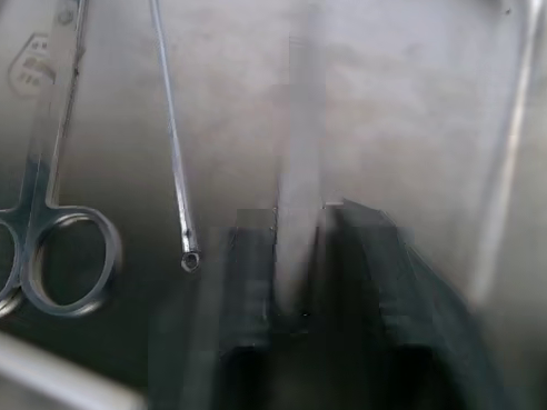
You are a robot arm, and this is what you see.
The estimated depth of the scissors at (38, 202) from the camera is 107 mm.
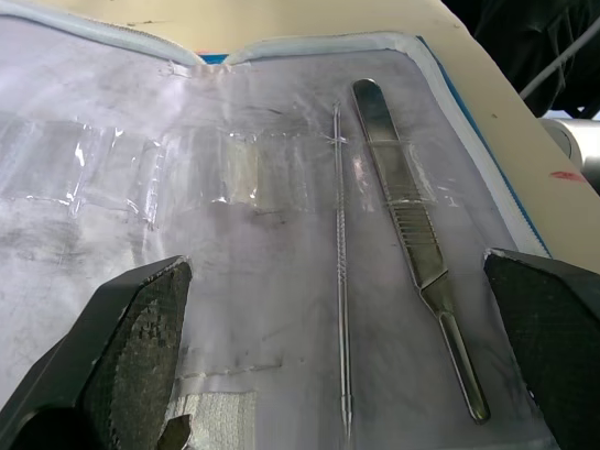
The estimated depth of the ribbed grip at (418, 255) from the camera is 105 mm.
